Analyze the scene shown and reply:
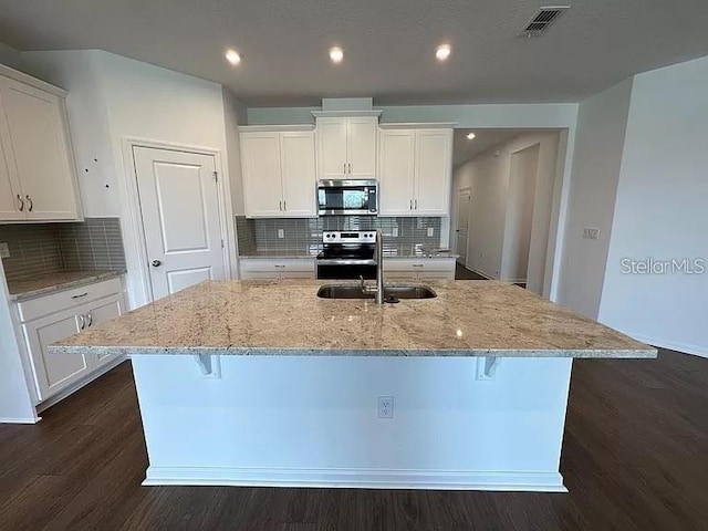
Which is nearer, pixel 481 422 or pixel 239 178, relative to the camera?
pixel 481 422

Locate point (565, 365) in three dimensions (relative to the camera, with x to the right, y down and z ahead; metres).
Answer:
(1.06, 0.50, 1.50)

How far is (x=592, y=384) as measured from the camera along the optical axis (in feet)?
8.46

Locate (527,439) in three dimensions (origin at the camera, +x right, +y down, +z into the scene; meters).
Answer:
(0.91, 0.91, 1.57)

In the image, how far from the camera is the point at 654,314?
327 centimetres

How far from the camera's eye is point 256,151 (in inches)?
152

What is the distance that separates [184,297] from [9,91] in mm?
2099

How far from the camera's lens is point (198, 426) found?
5.31ft

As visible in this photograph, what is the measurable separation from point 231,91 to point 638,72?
4.36 metres

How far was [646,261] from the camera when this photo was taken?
324cm

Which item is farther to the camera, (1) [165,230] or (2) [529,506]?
(1) [165,230]

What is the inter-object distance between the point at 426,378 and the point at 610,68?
11.8 ft

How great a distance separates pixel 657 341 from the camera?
10.8ft

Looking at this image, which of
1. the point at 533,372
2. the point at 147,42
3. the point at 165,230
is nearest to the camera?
the point at 533,372

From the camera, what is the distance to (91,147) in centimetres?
274

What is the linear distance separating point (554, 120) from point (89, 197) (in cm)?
546

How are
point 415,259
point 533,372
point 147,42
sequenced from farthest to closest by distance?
point 415,259, point 147,42, point 533,372

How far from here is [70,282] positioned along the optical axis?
93.7 inches

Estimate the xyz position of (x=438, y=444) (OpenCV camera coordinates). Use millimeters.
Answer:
(448, 946, 1585)

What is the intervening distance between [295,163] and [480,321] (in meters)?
3.19

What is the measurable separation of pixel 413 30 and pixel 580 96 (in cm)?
273

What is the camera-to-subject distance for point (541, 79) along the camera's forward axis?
3197 mm

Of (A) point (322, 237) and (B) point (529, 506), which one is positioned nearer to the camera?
(B) point (529, 506)
